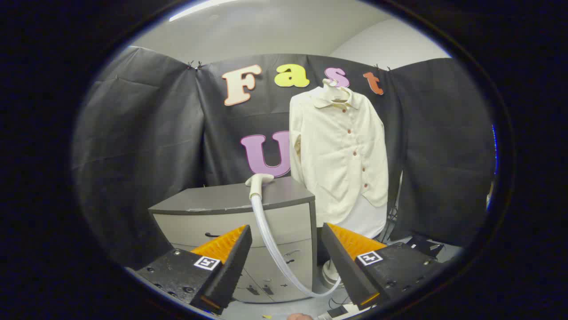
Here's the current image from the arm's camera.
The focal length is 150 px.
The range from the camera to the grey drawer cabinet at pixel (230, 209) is 37 cm.
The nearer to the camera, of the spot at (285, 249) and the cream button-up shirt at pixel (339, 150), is the spot at (285, 249).
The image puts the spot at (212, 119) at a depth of 78 cm.
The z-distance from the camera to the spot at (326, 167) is 58 cm.
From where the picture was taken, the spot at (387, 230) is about 112 cm away.
